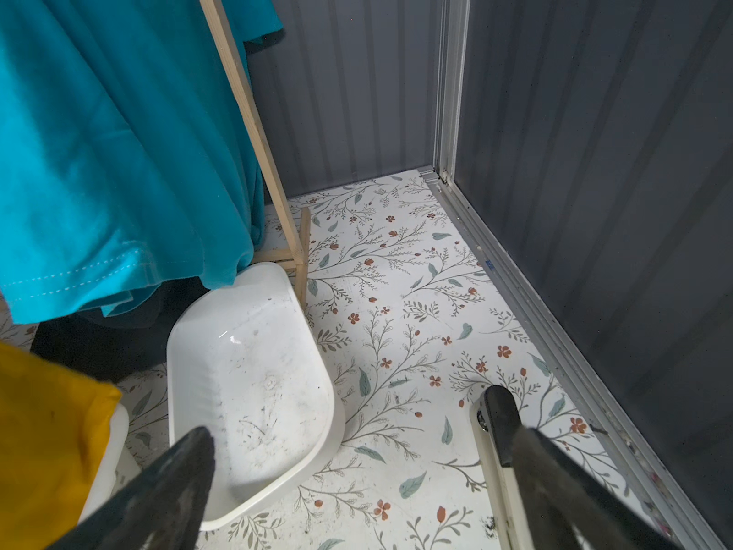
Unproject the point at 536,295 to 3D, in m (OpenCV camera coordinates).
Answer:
(0.262, 0.030, 0.473)

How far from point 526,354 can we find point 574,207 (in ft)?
0.57

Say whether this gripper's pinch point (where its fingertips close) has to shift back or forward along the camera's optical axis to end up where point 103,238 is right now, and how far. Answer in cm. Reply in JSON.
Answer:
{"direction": "forward", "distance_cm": 5.0}

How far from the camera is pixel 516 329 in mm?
403

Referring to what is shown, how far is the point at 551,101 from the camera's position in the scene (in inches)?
14.35

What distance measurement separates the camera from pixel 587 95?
311 mm

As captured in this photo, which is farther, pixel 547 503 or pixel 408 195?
pixel 408 195

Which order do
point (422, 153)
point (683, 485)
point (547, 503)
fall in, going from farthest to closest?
1. point (422, 153)
2. point (683, 485)
3. point (547, 503)

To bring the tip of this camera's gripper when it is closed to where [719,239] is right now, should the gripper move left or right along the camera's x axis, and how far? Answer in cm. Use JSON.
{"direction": "right", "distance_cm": 25.7}

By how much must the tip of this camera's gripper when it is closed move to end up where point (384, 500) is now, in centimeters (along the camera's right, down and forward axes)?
(1.7, 15.4, 20.5)

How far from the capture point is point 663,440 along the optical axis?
1.016 feet

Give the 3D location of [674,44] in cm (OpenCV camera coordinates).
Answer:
(22.7, -15.8, 22.2)

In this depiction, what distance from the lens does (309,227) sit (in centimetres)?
58.9

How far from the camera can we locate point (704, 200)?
0.743ft

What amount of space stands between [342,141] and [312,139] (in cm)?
6.4

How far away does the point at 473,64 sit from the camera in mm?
514

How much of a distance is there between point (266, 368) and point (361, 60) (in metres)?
0.51

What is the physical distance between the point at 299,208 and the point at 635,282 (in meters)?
0.54

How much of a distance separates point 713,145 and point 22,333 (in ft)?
2.84

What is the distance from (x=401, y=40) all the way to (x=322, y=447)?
0.60 meters

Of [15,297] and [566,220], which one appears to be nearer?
[15,297]

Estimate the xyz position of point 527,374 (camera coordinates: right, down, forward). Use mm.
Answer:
(191, 109, 364)

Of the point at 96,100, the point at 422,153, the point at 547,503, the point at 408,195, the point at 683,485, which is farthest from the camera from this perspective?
the point at 422,153

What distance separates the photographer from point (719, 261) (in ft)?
0.74

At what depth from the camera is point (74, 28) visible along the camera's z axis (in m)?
0.17

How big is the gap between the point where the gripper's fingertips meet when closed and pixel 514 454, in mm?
47

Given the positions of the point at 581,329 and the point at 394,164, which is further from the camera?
the point at 394,164
